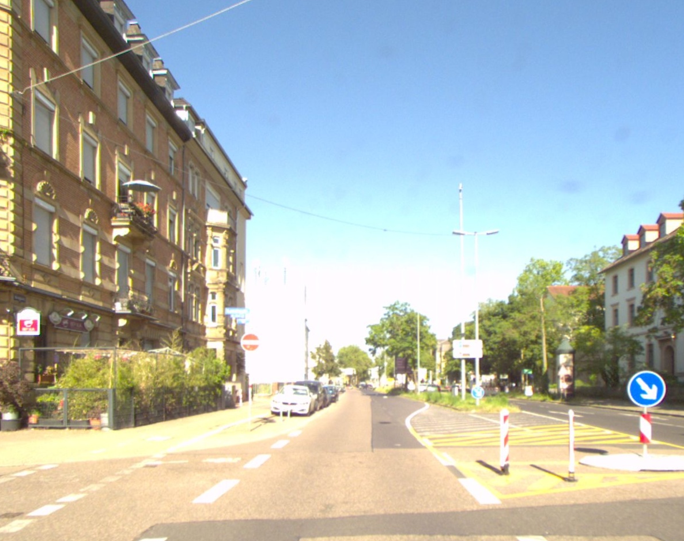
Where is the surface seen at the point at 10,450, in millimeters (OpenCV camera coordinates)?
(-7885, 4257, 12089)

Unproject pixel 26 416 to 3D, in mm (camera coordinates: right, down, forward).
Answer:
(-9686, 4478, 15845)

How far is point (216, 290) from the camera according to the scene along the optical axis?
34958mm

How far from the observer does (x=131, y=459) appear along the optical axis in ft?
35.9

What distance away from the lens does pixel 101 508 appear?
6.56 meters

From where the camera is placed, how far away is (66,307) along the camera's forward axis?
1901 cm

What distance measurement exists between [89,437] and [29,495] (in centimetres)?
770

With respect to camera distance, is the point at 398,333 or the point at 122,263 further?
the point at 398,333

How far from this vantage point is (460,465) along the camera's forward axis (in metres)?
9.03

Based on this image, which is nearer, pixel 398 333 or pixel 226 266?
pixel 226 266

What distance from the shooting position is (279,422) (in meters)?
20.7

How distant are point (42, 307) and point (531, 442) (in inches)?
619

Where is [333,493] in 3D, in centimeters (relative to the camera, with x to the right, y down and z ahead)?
(-12, 329, 733)

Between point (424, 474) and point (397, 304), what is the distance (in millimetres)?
59200

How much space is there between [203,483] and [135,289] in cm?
1810

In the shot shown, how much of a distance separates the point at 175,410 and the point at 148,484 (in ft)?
41.1

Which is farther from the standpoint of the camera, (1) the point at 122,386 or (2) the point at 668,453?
(1) the point at 122,386

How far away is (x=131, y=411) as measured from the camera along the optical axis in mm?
16340

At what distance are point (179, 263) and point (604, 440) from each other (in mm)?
24396

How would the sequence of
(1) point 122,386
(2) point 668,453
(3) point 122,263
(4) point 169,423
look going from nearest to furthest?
(2) point 668,453 < (1) point 122,386 < (4) point 169,423 < (3) point 122,263

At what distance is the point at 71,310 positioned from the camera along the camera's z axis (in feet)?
63.2

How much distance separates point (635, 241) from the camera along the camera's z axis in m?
55.1

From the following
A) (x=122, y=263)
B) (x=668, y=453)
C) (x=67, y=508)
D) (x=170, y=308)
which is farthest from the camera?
(x=170, y=308)
